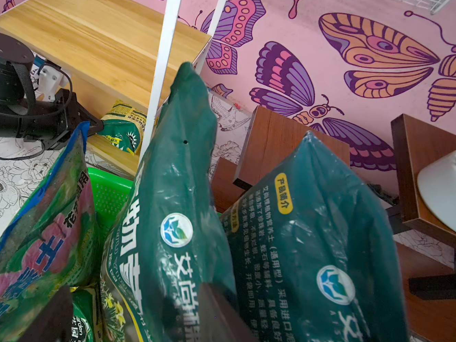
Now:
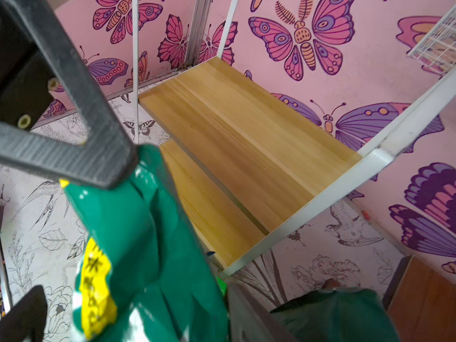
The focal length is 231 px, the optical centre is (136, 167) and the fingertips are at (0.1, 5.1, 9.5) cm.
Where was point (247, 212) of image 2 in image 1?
[128, 99]
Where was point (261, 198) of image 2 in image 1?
[135, 84]
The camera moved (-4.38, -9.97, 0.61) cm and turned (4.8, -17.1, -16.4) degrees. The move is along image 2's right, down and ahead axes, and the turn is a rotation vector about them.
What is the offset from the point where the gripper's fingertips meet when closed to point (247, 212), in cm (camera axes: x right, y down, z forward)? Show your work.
Match in image 1: (128, 99)
Lens distortion: small, but non-square pixels can throw off triangulation
Depth: about 29.3 cm
Right of the camera: about 14.1 cm
Down from the camera: about 5.3 cm
Offset = (right, down, depth) - fingertips = (14.1, 5.3, 29.3) - (0.1, 5.1, 9.5) = (14.0, 0.2, 19.8) cm
Between the fingers? no
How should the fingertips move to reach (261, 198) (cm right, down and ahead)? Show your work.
Match in image 1: (135, 84)
Lens distortion: small, but non-square pixels can throw off triangulation
Depth: about 29.9 cm
Right of the camera: about 16.1 cm
Down from the camera: about 3.8 cm
Offset = (right, down, depth) - fingertips = (16.1, 3.8, 29.9) - (0.1, 5.1, 9.5) = (16.0, -1.3, 20.4) cm
Between the fingers? no
